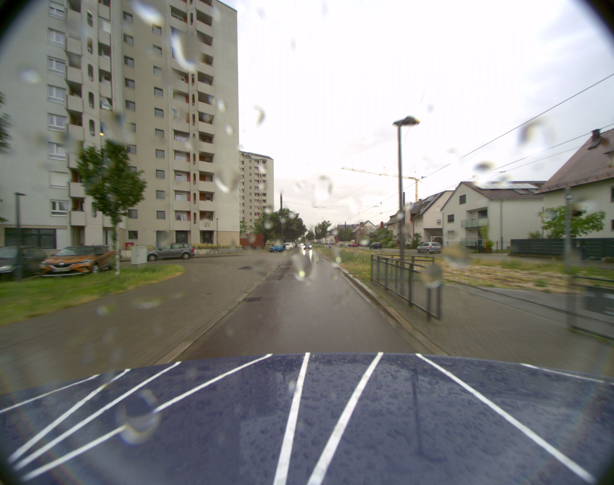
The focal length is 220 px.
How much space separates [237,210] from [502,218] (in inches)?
1483

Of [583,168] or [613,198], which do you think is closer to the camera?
[613,198]

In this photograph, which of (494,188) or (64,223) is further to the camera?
(494,188)

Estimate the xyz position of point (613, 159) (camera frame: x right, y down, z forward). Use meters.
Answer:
(25.13, -6.99, 17.76)

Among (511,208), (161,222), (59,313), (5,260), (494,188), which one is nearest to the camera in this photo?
(59,313)

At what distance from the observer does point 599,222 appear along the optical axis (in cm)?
1597

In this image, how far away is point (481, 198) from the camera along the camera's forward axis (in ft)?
102

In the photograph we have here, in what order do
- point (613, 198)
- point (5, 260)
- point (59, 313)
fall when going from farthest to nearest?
point (613, 198)
point (5, 260)
point (59, 313)

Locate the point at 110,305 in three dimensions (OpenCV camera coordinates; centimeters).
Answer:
(-524, 160, 573)

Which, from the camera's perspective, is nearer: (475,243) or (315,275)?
(315,275)

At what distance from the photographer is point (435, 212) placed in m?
45.3

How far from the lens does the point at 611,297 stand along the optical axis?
6.21 metres

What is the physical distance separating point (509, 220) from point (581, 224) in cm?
1473

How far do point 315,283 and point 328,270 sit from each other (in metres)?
3.48

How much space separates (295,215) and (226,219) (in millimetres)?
22338

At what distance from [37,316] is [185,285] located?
373cm

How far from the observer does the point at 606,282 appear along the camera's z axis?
7.99 m

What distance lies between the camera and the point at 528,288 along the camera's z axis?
721 centimetres

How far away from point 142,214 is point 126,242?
3724 millimetres

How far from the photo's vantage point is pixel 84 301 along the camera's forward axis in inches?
228

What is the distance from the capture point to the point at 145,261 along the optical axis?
12722 mm

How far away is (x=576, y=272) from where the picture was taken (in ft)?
30.9

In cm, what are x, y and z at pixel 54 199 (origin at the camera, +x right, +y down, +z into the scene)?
(-2340, -423, 1987)
